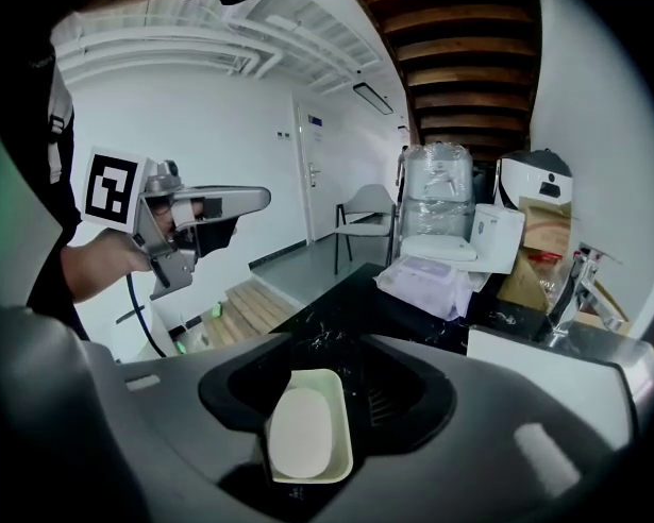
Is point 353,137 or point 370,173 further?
point 370,173

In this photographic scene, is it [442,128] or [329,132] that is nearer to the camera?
[442,128]

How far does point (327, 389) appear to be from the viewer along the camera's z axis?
161 mm

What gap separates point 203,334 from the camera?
1197 millimetres

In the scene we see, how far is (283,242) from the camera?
2.108 m

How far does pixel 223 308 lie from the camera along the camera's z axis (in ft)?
4.937

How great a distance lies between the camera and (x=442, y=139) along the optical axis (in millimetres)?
1457

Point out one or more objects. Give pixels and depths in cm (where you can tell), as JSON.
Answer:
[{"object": "pale green dish", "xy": [344, 407]}, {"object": "black counter", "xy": [346, 298], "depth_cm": 33.2}]

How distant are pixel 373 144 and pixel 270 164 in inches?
102.58

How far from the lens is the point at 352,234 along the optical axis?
124.4cm

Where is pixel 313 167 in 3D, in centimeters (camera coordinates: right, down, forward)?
(-19.4, -134.1, 209.4)

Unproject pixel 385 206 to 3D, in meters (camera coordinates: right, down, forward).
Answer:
(0.538, -0.502, 1.391)

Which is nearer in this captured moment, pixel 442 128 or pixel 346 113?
pixel 442 128

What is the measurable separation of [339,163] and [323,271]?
6.322 feet

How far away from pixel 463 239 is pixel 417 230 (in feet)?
1.299

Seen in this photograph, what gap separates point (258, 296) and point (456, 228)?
1843 millimetres

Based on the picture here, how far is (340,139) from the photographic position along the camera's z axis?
2.319 m

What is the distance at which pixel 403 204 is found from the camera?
4.085ft
